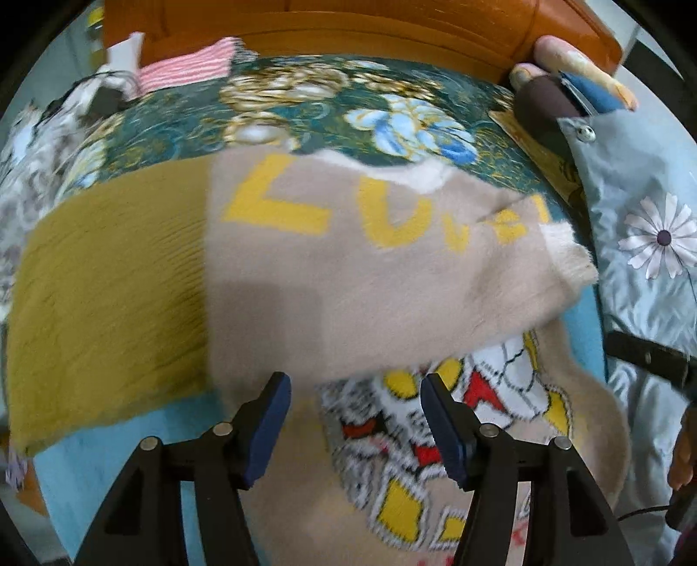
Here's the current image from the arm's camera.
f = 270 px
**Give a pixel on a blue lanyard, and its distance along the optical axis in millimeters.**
no blue lanyard visible

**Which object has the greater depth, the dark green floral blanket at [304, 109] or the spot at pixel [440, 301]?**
the dark green floral blanket at [304, 109]

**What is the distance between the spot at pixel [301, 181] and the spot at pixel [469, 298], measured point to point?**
133mm

